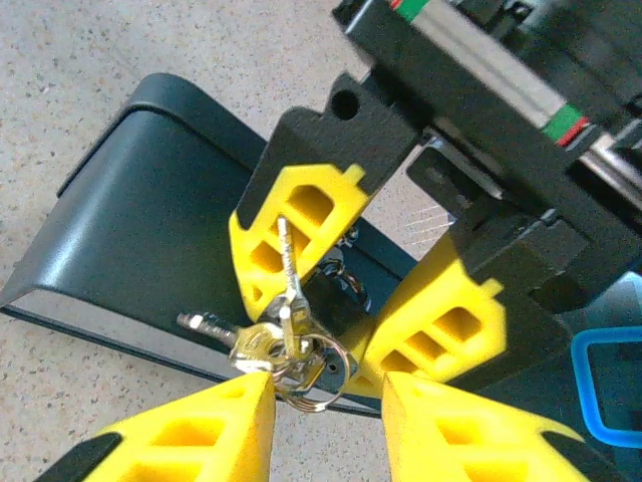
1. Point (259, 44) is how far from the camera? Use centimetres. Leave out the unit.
38.8
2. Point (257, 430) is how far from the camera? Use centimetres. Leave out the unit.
7.2
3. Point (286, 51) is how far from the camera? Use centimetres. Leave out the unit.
41.8
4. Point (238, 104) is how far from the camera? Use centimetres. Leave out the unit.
35.0
